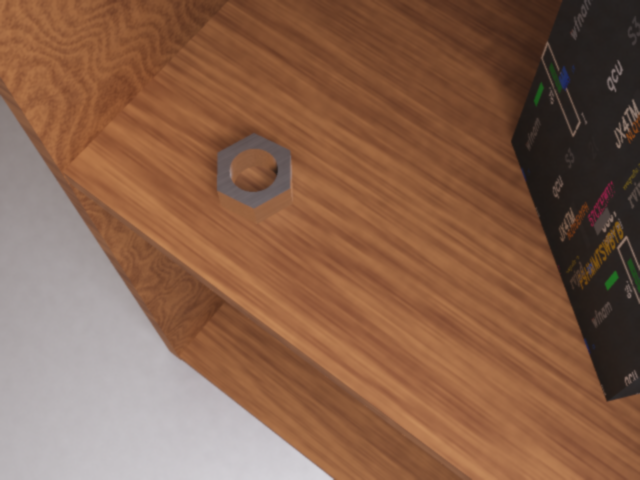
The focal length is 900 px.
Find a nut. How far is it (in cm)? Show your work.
Position in the image: (248, 158)
Endpoints: (253, 133), (255, 222)
Span in pixels = √((255 − 253)² + (222 − 133)²) = 89 px
Real span ≈ 3.2 cm
Distance = focal length × real span / span in pixels = 900 × 3.2 / 89 = 32.4 cm
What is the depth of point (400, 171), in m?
0.329
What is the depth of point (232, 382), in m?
0.566
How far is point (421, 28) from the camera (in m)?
0.353
